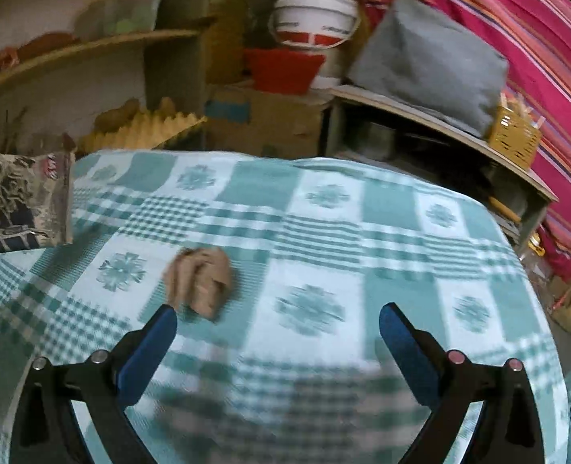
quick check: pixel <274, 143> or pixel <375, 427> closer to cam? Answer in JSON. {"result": "pixel <375, 427>"}
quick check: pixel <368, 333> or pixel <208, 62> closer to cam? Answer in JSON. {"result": "pixel <368, 333>"}
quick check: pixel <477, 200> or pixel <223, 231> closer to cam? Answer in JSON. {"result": "pixel <223, 231>"}
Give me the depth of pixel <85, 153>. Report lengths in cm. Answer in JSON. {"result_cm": 45}
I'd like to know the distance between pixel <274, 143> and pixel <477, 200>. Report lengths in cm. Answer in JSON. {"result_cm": 61}
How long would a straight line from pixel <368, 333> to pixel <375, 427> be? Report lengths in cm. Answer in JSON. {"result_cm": 7}
